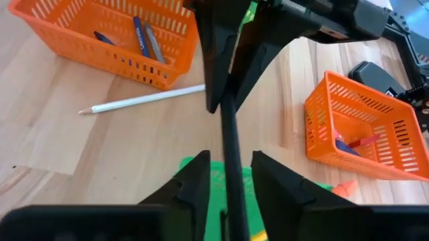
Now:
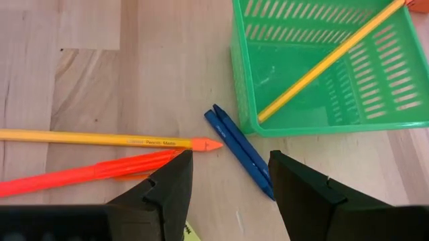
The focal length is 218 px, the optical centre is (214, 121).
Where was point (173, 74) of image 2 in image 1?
hidden
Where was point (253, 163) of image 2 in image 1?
out of view
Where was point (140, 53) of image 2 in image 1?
[92, 181]
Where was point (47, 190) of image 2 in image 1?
out of view
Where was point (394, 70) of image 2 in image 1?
out of view
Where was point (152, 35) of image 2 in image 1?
[110, 164]
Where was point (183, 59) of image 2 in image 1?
[131, 194]
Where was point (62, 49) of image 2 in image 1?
[14, 166]
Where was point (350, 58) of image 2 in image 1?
hidden
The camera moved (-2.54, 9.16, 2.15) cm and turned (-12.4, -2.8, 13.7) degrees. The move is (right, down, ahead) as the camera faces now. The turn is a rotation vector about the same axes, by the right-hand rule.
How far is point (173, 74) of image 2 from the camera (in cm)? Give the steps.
Match in image 1: hidden, so can't triangulate
Depth by eye ≈ 18.5 cm
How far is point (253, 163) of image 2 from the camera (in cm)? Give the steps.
Match in image 1: out of view, so can't triangulate
Depth by eye ≈ 17.4 cm
